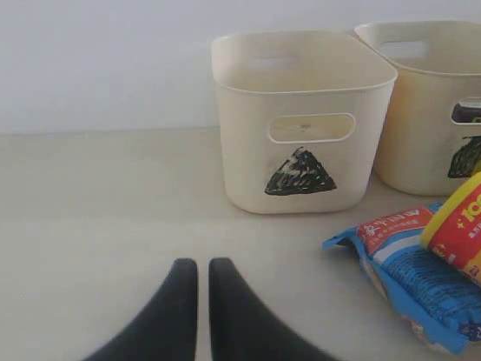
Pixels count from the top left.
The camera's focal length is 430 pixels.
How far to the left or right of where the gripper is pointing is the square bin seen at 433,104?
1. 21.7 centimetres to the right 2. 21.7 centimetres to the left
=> 1. 21.7 centimetres to the right
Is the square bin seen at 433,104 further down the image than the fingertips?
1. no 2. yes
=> 1. no
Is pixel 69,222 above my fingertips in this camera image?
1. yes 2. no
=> 1. yes
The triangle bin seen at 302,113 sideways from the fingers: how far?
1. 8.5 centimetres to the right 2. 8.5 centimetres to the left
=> 1. 8.5 centimetres to the right
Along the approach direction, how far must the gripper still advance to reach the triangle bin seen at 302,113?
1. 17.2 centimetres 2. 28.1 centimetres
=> 2. 28.1 centimetres
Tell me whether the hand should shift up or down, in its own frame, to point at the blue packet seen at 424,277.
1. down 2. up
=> 1. down
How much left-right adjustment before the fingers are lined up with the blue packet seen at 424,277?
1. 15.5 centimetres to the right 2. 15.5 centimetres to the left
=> 1. 15.5 centimetres to the right
